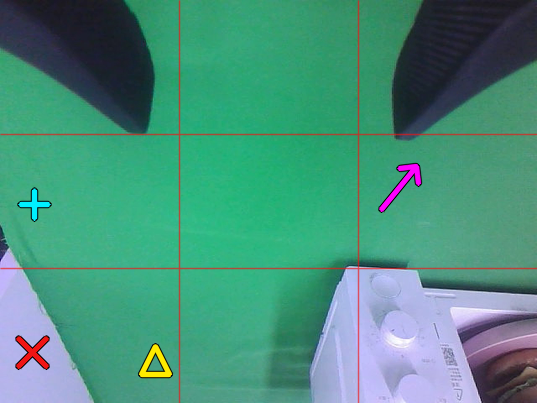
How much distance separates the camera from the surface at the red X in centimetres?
60.7 centimeters.
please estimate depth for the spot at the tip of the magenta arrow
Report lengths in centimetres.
43.7 centimeters.
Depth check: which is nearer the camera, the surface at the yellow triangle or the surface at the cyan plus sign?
The surface at the cyan plus sign.
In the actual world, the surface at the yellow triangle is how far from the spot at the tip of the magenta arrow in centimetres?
54.3 centimeters.
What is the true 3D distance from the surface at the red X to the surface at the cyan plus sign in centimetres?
25.5 centimeters.
